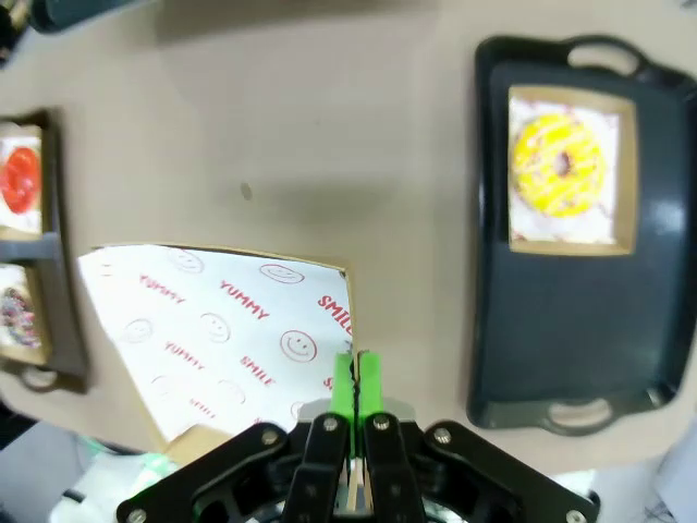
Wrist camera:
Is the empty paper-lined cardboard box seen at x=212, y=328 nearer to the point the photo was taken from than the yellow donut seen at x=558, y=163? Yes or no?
Yes
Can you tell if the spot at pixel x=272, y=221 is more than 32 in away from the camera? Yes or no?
No
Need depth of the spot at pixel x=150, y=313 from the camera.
Roughly 7 in
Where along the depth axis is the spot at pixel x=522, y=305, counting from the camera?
Roughly 15 in
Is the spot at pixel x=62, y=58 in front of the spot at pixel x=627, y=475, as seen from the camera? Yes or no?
Yes
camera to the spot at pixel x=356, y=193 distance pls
Roughly 15 in
